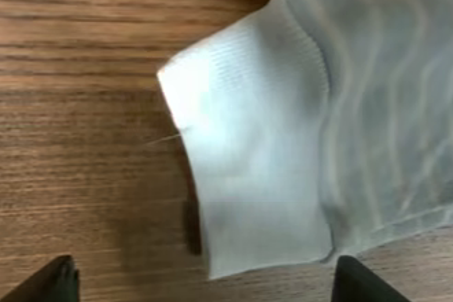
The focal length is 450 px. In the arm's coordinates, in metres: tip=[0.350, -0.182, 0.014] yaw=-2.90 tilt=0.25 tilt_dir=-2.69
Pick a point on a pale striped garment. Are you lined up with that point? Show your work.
Pale striped garment: pixel (420, 98)
Going straight down, the gripper lands at: (182, 208)
Gap right in the picture ≈ 0.067 m
Gap up in the picture ≈ 0.026 m
Picture right, in the arm's axes = (cos(yaw), sin(yaw)) = (cos(-2.90), sin(-2.90)) = (-0.971, -0.239)
Picture up, in the arm's axes = (-sin(yaw), cos(yaw)) = (0.239, -0.971)
Move = gap right × picture right + gap up × picture up = 0.067 × (-0.971, -0.239) + 0.026 × (0.239, -0.971) = (-0.059, -0.041) m
New position = tip + move = (0.350, -0.182) + (-0.059, -0.041) = (0.291, -0.223) m
Distance to move = √((-0.059)² + (-0.041)²) = 0.072 m
Lined up (within 0.02 m)? 0.072 ≥ 0.02, so no
